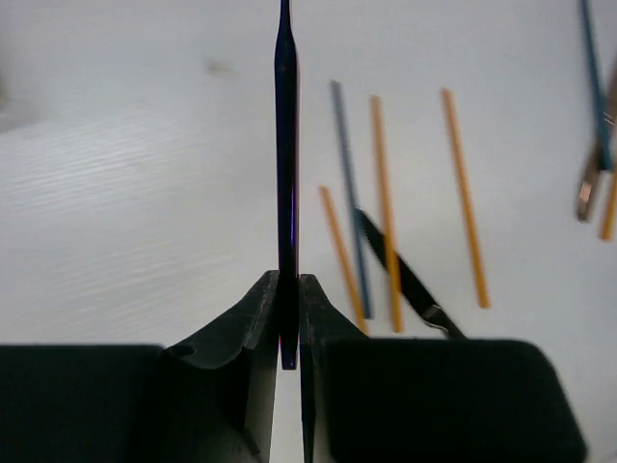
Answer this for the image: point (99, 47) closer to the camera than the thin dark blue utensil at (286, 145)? no
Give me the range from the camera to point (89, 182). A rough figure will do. Maybe 25 centimeters.
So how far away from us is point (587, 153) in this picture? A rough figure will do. It's 34 centimeters away.
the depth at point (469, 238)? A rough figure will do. Point (469, 238) sits about 32 centimeters away.
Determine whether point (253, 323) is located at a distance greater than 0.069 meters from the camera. yes
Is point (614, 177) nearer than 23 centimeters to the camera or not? no
